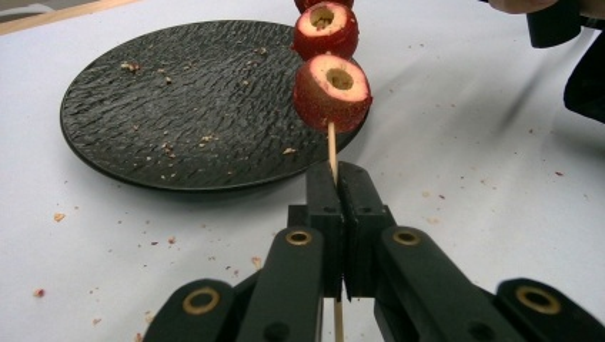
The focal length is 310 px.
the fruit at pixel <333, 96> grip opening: 1.0 in
